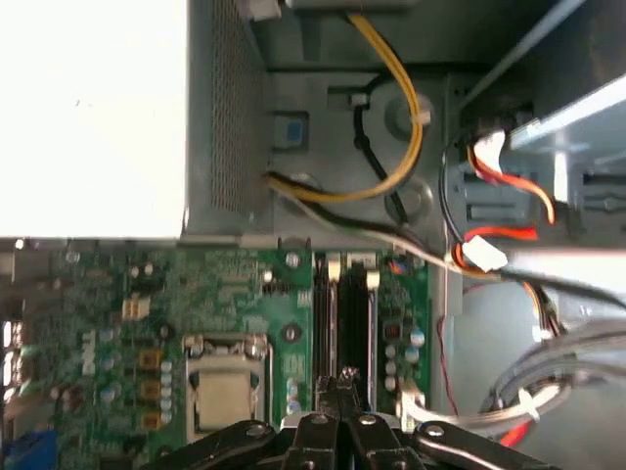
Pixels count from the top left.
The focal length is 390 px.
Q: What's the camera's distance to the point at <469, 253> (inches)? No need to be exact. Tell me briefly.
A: Looks like 6 in.
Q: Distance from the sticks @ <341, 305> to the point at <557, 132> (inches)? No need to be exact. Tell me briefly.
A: Approximately 5 in.
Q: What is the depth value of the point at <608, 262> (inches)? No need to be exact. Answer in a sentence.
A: It's about 4 in away.
